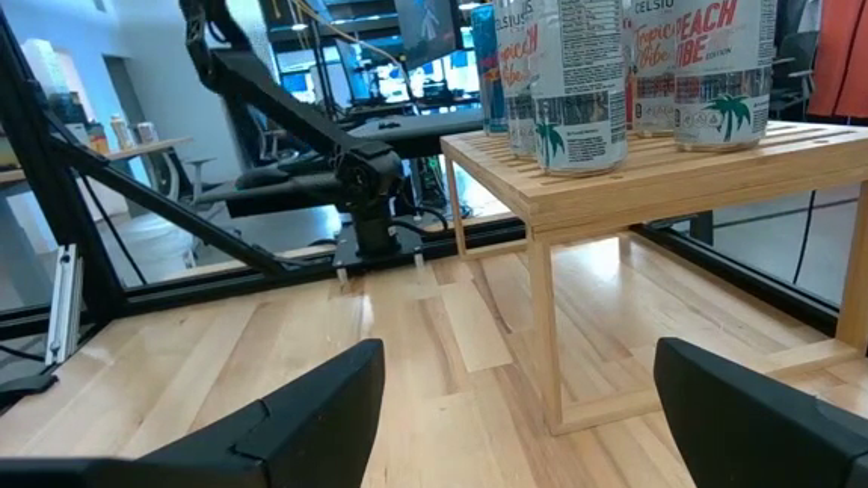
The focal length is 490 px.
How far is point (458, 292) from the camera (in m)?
0.585
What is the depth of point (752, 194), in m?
0.298
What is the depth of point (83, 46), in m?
3.696
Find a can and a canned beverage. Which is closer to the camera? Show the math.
Can: at (726, 24), depth ≈ 28.4 cm
Canned beverage: at (480, 18), depth ≈ 50.8 cm
Comparison: 28.4 < 50.8
Closer: can
